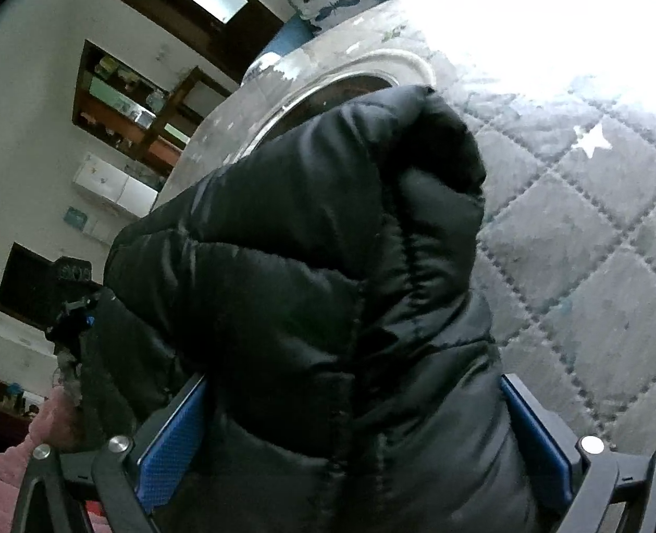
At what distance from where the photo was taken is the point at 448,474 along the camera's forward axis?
0.071m

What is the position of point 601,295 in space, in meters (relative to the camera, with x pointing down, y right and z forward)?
(0.012, 0.116, 0.098)

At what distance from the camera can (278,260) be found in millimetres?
99

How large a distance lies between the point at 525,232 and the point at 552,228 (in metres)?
0.014

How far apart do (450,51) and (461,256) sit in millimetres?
239

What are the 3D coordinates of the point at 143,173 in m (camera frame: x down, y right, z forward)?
(-1.184, -2.369, 3.452)

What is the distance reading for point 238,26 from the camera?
1883 millimetres

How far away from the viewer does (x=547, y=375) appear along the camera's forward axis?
10.4 centimetres

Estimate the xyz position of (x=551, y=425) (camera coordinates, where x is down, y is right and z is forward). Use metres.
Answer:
(0.046, 0.064, 0.067)

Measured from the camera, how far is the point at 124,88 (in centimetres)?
236.4

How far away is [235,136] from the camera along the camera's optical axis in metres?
0.483

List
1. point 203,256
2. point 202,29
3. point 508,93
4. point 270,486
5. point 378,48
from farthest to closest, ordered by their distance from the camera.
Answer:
1. point 202,29
2. point 378,48
3. point 508,93
4. point 203,256
5. point 270,486

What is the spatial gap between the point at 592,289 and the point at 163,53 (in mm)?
2970

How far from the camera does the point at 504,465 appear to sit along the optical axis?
7.0cm

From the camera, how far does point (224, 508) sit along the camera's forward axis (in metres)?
0.080

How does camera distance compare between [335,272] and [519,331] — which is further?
[519,331]

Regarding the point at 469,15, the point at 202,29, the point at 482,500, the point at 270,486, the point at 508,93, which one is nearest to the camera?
the point at 482,500

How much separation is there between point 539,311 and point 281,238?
0.369ft

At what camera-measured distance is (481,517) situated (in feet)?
0.195

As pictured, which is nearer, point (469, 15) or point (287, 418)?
point (287, 418)

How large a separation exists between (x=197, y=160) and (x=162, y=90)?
2.653m

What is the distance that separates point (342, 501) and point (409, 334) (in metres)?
0.059
